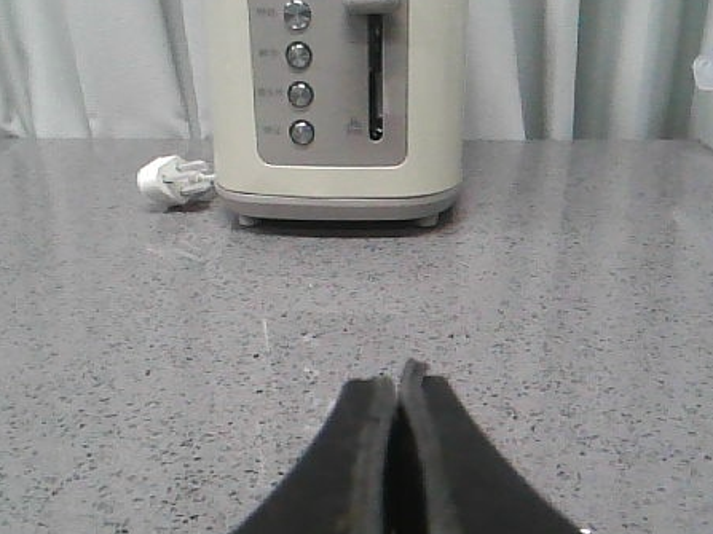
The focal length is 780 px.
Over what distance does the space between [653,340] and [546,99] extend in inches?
15.44

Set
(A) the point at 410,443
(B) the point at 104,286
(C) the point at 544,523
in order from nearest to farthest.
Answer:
1. (C) the point at 544,523
2. (A) the point at 410,443
3. (B) the point at 104,286

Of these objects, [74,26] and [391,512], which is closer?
[391,512]

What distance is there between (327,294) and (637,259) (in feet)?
0.56

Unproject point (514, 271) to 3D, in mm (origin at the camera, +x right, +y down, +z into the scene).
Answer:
(83, 3, 407)

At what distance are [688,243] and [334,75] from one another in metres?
0.22

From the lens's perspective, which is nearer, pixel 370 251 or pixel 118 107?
pixel 370 251

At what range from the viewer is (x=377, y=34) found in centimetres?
40.2

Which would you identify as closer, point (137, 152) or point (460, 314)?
point (460, 314)

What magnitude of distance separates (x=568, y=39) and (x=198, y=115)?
0.33m

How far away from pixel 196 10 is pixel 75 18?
10.7 cm

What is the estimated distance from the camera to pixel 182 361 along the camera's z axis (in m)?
0.33

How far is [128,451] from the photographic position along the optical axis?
0.27 metres

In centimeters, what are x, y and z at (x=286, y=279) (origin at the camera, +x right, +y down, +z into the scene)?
(-3.6, 0.6, 40.2)

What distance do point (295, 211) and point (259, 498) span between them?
22.4 centimetres

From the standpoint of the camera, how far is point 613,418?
0.918 feet

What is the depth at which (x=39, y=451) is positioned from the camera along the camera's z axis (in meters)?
0.27

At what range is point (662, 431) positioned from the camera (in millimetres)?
272

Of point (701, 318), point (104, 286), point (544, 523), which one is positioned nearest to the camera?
point (544, 523)

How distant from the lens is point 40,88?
68.8cm

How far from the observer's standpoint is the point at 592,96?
0.69 meters

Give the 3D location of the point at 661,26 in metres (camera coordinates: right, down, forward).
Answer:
(0.259, -0.204, 0.652)

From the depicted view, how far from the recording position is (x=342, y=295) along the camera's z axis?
0.38 m
